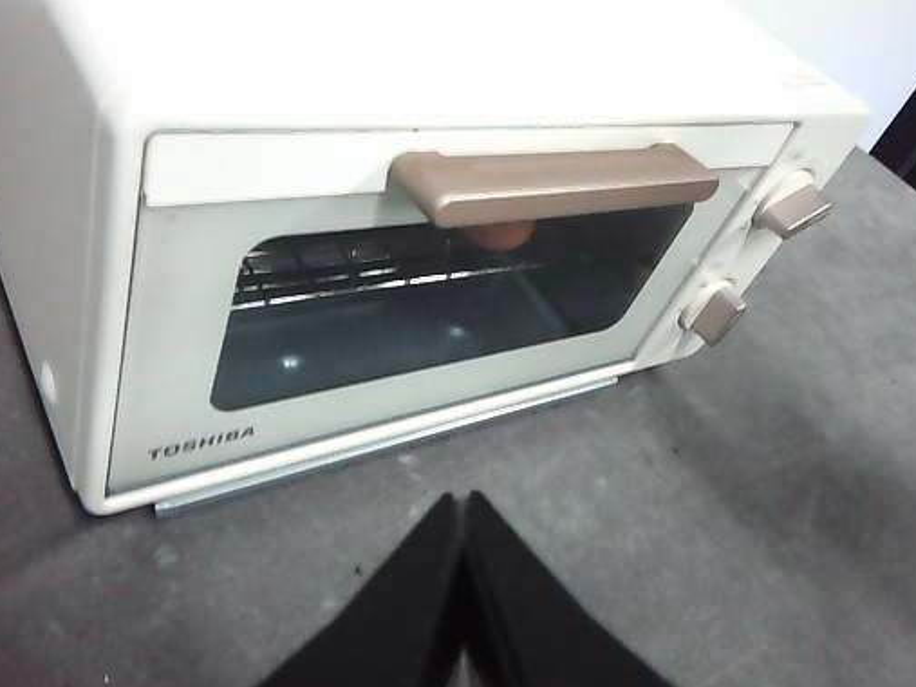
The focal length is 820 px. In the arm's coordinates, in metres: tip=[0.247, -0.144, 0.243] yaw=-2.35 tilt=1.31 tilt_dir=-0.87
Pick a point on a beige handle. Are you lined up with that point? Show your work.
Beige handle: at (553, 183)
Going straight down, the gripper lands: below the image
Offset right in the image ~ 0.036 m
Offset up in the image ~ 0.162 m
Image right, in the arm's axes = (cos(yaw), sin(yaw)) = (cos(-2.35), sin(-2.35)) = (-0.703, -0.711)
Image up, in the arm's axes = (-sin(yaw), cos(yaw)) = (0.711, -0.703)
Move = offset right * image right + offset up * image up = 0.036 * (-0.703, -0.711) + 0.162 * (0.711, -0.703) = (0.090, -0.139) m
New position = tip + move = (0.247, -0.144) + (0.090, -0.139) = (0.337, -0.283) m
Distance to move = sqrt(0.090**2 + (-0.139)**2) = 0.166 m
Lined up (within 0.02 m)? 0.166 >= 0.02, so no
